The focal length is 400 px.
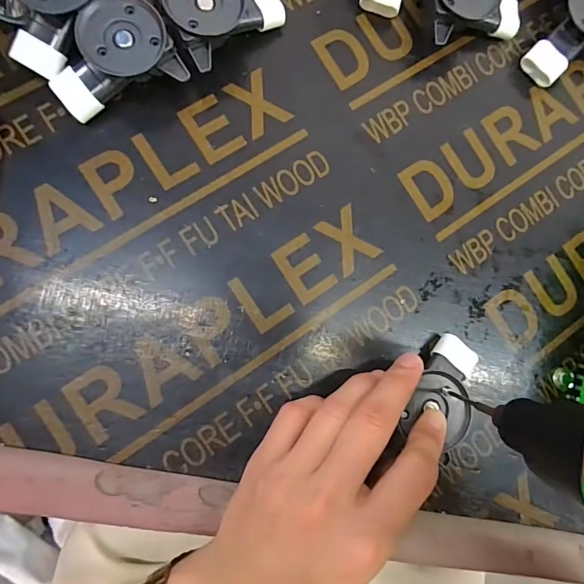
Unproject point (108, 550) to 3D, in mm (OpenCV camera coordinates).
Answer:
(-163, 230, 362)

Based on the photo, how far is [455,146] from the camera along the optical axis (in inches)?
10.09

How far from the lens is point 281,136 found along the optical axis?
245mm

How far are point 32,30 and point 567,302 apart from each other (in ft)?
1.143

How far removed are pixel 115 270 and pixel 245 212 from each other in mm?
79

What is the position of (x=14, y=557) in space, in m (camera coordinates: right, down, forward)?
(-0.318, 0.304, 0.471)

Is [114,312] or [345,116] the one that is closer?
[114,312]

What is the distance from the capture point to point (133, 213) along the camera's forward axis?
0.756ft

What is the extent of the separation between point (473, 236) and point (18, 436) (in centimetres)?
28.2

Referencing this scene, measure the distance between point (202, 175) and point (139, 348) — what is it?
105 millimetres

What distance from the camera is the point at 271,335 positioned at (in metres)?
0.232

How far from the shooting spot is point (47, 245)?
0.223 metres

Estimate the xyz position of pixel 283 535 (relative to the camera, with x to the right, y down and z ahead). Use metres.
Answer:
(-0.003, 0.102, 0.167)

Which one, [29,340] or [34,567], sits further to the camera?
[34,567]

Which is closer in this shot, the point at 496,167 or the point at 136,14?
the point at 136,14

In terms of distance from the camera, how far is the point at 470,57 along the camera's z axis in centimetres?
26.4

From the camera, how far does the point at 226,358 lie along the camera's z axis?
22.8 cm

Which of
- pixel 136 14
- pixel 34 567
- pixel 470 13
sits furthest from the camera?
pixel 34 567

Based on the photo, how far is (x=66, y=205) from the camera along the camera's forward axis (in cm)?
22.7

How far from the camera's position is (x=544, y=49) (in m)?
0.256

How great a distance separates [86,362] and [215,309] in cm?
7.3

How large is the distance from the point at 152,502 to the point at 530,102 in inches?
13.29

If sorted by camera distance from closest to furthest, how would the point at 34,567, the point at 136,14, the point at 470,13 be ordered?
the point at 136,14, the point at 470,13, the point at 34,567
